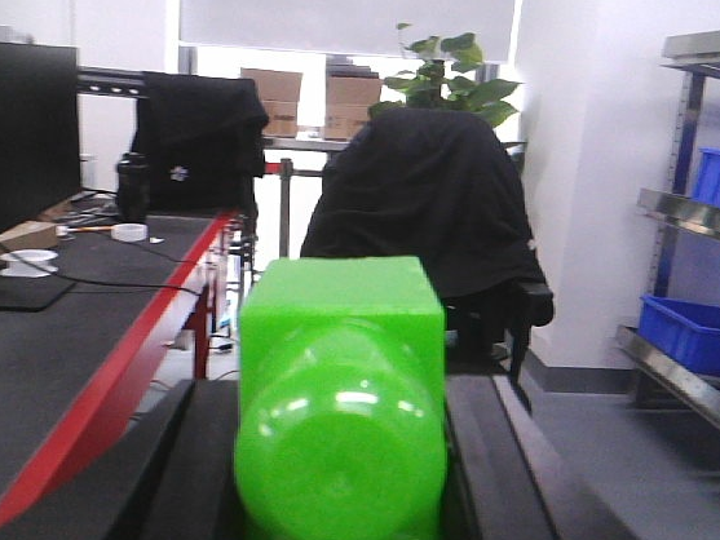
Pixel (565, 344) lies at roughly 98.5in from the camera.
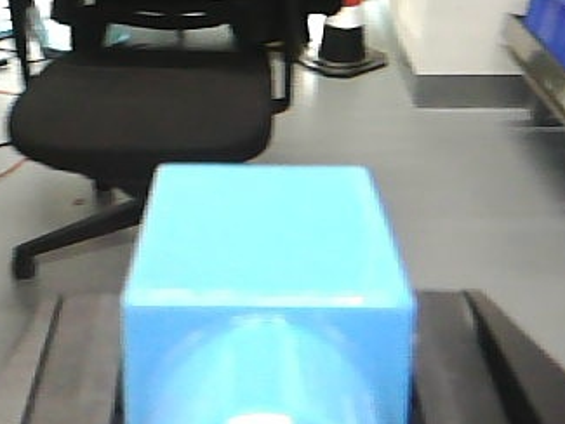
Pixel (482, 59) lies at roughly 95.1in from the camera.
